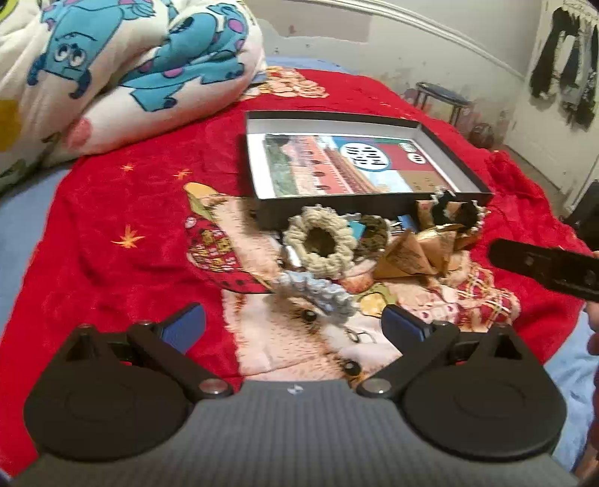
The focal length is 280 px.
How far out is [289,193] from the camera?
12.40 inches

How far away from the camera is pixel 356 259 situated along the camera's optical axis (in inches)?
10.25

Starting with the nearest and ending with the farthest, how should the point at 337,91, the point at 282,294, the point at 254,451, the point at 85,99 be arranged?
the point at 254,451, the point at 282,294, the point at 85,99, the point at 337,91

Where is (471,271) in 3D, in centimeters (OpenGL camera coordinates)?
(19.1, -3.6, -25.9)

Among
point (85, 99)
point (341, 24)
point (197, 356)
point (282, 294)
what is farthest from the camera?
point (341, 24)

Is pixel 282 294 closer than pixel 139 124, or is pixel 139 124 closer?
pixel 282 294

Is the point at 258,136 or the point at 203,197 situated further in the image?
the point at 258,136

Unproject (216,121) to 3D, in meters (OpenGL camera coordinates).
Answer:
(-0.137, 0.201, -0.439)

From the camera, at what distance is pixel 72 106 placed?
0.919 ft

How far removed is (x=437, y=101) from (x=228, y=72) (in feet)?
5.719

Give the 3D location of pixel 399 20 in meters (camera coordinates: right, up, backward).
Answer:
(0.573, 1.203, -1.110)

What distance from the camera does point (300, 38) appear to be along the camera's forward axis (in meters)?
1.069

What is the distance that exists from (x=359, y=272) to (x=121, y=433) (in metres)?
0.240

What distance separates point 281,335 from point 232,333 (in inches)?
1.43

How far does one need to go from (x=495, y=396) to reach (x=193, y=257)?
0.241 metres

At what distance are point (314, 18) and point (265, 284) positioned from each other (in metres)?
1.325

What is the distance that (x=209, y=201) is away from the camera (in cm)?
29.9

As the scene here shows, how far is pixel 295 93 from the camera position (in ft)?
1.886

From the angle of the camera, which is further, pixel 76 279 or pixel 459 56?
pixel 459 56

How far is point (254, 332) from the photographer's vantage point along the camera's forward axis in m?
0.197

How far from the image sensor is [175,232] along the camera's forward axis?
259 millimetres

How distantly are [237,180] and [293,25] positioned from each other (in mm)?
1132

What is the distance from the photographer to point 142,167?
32.8 centimetres
